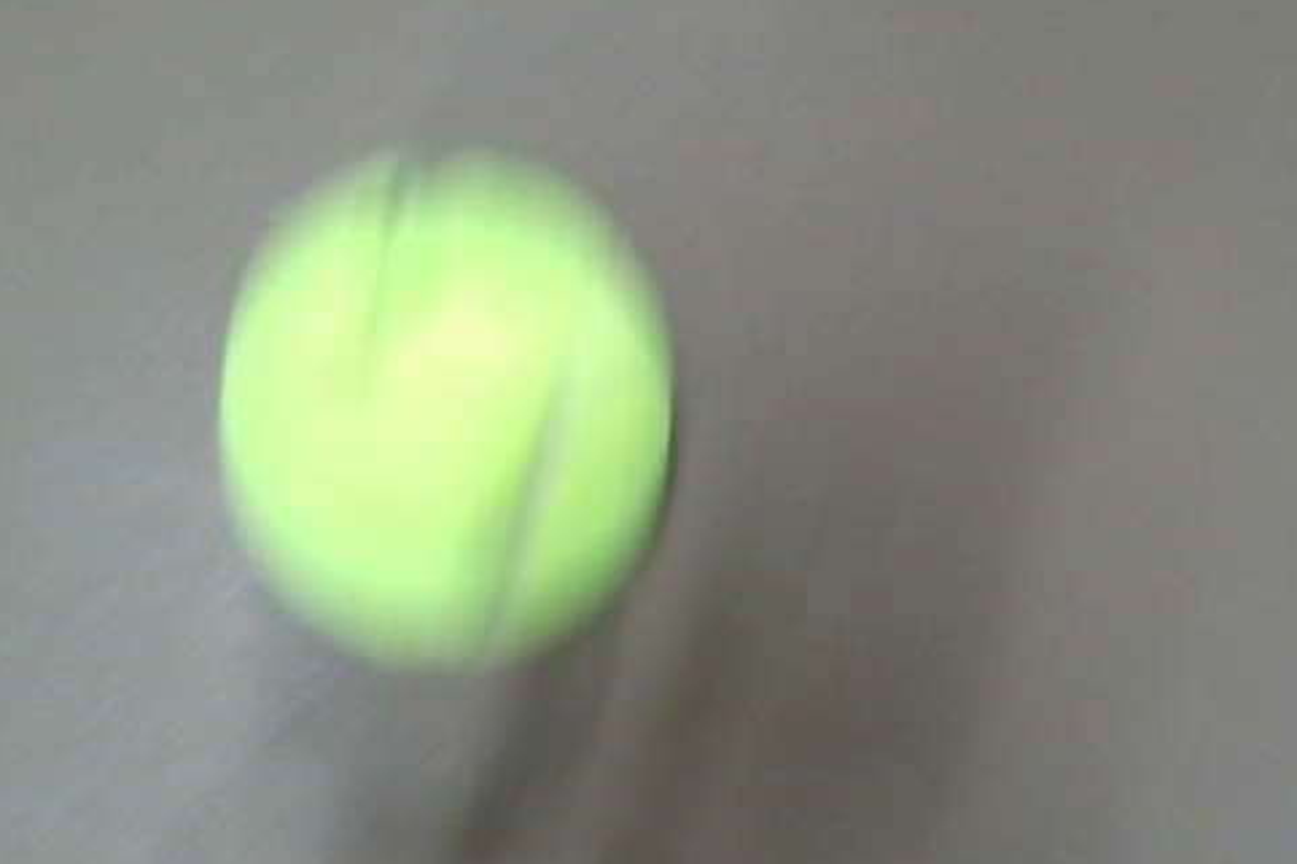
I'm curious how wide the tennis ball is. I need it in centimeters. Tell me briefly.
roughly 7.6 cm

